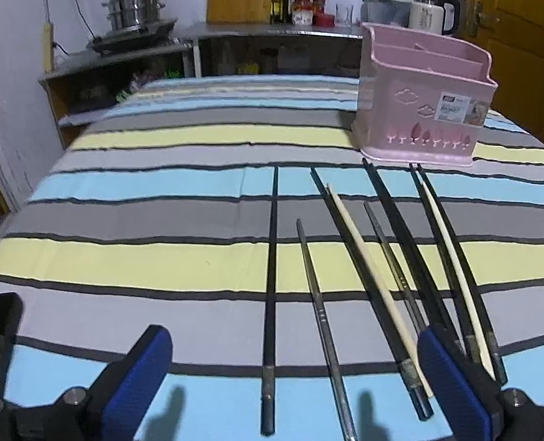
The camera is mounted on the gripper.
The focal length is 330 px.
the pink holder at (424, 106) camera distance (inches):
11.7
the spot at pixel (16, 281) camera distance (inches):
8.2
the striped worktop at (170, 254) camera distance (inches):
9.2
the spot at pixel (228, 308) camera distance (inches):
7.8
the spot at pixel (117, 97) camera distance (inches):
49.0
the spot at pixel (485, 17) camera distance (inches):
38.9
